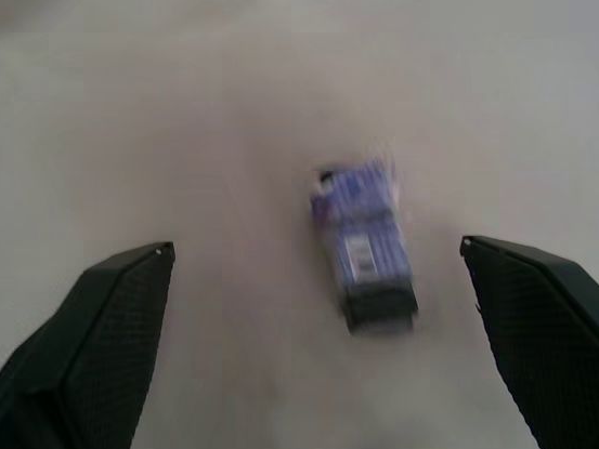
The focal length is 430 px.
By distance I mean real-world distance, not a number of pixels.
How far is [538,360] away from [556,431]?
0.011 meters

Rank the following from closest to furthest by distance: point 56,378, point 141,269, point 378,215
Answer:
point 56,378, point 141,269, point 378,215

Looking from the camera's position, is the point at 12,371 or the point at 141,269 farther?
the point at 141,269

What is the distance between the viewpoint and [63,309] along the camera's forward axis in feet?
0.211

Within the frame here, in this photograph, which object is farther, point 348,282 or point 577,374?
point 348,282

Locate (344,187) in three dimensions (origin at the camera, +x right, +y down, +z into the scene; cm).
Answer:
(1.1, -0.9, 10.5)

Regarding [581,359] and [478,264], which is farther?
[478,264]

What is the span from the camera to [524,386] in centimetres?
7.8

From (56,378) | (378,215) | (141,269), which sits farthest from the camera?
(378,215)

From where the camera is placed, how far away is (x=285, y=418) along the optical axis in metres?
0.090

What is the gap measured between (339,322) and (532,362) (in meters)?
0.041

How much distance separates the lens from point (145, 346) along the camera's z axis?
81 mm

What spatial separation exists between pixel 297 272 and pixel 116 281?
4.9 cm

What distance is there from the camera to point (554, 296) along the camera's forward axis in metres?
0.069

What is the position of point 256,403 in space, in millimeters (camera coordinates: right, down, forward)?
(-9, 38, 90)

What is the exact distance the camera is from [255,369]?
3.69 inches

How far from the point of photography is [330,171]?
117mm

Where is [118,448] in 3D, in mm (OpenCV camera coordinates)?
(-29, 36, 68)

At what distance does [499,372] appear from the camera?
8.9 cm

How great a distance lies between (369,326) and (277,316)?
22 millimetres

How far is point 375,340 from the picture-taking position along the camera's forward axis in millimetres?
101
